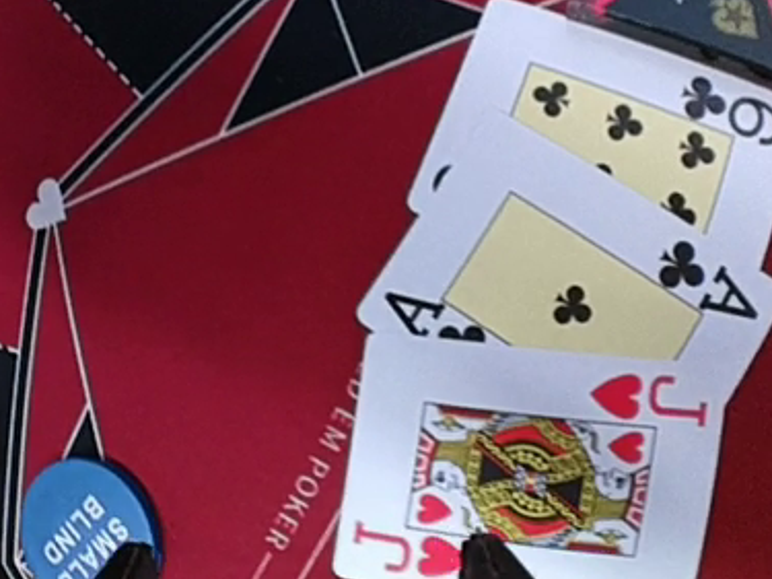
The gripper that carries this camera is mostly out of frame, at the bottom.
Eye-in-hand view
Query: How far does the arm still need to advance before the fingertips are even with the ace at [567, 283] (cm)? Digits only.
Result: 7.5
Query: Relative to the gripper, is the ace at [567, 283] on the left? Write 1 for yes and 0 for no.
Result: 0
